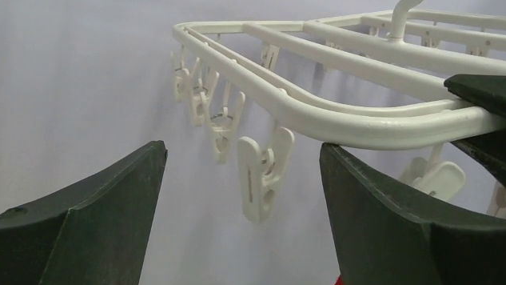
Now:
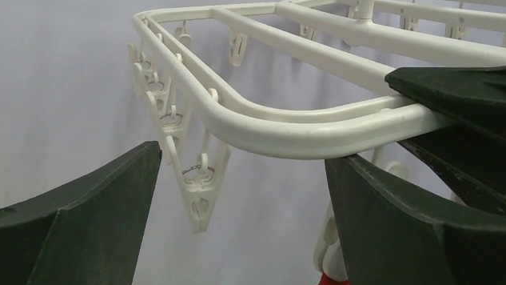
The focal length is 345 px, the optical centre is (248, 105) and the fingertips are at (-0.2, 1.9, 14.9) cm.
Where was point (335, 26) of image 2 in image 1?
[366, 44]
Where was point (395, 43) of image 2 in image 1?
[429, 60]
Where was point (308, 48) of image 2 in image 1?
[351, 60]
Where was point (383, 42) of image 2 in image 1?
[416, 58]
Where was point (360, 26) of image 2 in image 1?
[391, 44]
